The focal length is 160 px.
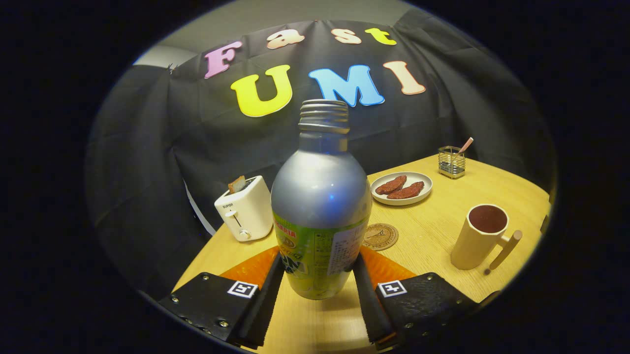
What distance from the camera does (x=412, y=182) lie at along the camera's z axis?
49.6 cm

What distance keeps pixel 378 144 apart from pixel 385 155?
84 millimetres

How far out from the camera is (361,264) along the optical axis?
4.20 inches

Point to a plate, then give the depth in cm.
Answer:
(401, 198), 41.2 cm

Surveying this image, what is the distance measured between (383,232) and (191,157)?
0.905m

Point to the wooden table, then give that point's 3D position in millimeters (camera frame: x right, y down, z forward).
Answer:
(433, 236), at (241, 129, 262)

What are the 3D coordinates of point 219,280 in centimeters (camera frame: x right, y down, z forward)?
(-6.0, 6.7, 6.4)

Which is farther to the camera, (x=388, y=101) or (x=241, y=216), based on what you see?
(x=388, y=101)

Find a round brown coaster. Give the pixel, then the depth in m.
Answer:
(380, 236), 0.319 m

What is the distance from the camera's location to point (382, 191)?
1.623 ft

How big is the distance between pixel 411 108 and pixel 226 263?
1154 mm

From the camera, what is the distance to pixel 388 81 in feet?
2.194

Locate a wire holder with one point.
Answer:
[452, 162]

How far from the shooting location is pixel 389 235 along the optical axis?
312 mm

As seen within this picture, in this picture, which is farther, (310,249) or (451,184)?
(451,184)

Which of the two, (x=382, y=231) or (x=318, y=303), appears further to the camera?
(x=382, y=231)

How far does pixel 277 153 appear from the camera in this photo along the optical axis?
2.338ft

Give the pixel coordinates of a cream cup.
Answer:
(480, 238)

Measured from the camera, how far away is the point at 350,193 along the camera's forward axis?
8.0cm

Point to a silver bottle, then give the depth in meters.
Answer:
(320, 196), 0.076 meters

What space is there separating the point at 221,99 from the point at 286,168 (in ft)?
2.721

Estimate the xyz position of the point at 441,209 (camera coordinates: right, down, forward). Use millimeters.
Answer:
(316, 78, 327)

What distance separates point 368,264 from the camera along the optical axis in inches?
4.07
